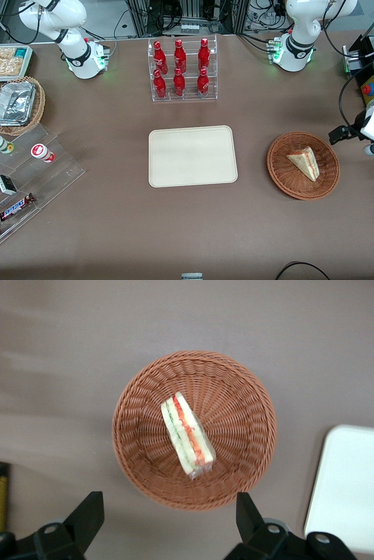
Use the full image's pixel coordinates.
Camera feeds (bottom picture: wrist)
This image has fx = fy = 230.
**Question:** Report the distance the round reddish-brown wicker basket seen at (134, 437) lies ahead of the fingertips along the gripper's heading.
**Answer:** 27.8 cm

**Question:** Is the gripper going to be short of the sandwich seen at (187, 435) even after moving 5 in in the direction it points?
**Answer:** yes

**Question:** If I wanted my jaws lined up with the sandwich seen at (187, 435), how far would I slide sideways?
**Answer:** 1.1 cm to the right

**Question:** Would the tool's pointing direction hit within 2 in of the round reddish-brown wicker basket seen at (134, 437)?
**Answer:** no

